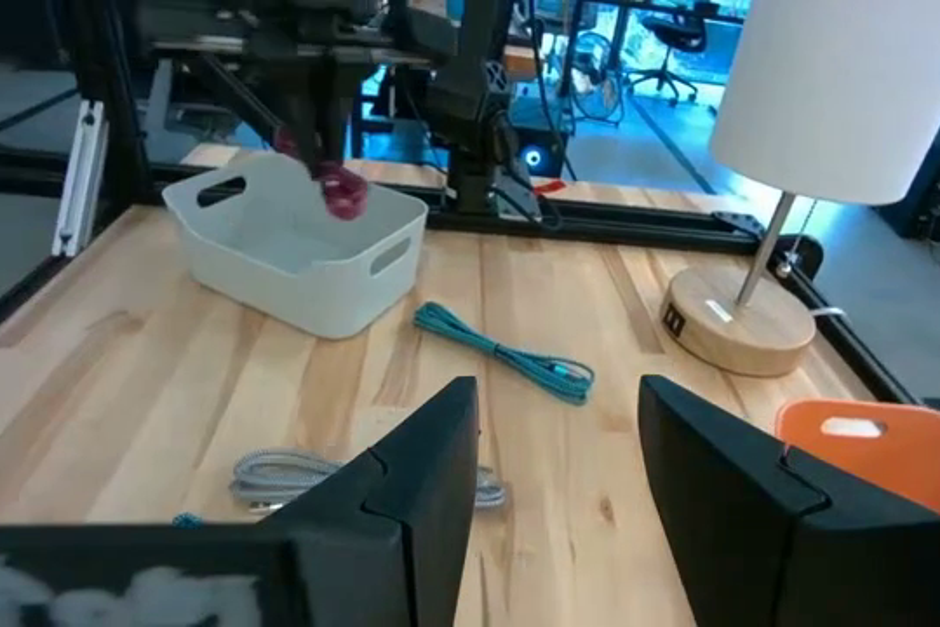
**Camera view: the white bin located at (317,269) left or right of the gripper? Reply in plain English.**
It's left for the white bin located at (317,269).

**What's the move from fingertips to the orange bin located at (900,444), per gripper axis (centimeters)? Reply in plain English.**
23.8 cm to the right, 15.5 cm down and 21.6 cm forward to get there.

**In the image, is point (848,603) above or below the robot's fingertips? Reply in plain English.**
In the image, point (848,603) is below the robot's fingertips.

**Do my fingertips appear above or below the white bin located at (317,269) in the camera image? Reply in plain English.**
The fingertips appear below the white bin located at (317,269) in the camera image.

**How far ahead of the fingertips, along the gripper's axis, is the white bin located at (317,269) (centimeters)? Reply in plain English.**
Something like 31.2 cm.

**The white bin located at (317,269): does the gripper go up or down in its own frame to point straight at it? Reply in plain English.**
To aim directly at the white bin located at (317,269), the end effector must shift, in its own frame, down.

